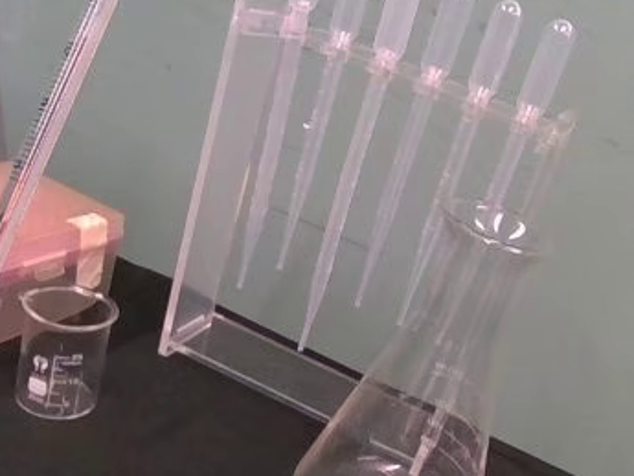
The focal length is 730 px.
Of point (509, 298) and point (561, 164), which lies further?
point (561, 164)

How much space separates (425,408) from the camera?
28.1cm

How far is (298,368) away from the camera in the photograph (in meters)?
0.405

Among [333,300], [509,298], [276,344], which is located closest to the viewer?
[509,298]

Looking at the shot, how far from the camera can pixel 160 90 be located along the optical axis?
76.4cm

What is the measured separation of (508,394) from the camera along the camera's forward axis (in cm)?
66.5

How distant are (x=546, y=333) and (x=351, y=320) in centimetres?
18.7

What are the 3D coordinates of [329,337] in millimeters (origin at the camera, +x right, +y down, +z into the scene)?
(13, 100, 723)

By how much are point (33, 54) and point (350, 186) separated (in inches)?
22.52

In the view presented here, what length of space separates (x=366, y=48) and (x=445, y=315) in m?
0.146

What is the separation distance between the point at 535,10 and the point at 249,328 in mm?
357

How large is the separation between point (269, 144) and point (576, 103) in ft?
1.041

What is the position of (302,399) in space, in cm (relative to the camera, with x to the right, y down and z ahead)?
(-0.8, 8.5, 37.8)

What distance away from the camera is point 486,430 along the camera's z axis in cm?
28.6

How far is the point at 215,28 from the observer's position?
2.369 ft

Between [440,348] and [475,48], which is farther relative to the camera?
[475,48]

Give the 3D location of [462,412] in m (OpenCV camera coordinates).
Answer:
(0.058, 0.070, 0.279)

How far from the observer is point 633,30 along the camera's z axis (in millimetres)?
562

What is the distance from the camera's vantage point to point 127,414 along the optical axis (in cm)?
34.7

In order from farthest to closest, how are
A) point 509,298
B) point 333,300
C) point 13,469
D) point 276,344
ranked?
point 333,300 → point 276,344 → point 13,469 → point 509,298

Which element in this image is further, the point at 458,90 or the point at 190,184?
the point at 190,184

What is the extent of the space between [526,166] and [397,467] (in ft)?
0.470

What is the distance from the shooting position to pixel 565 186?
23.93 inches
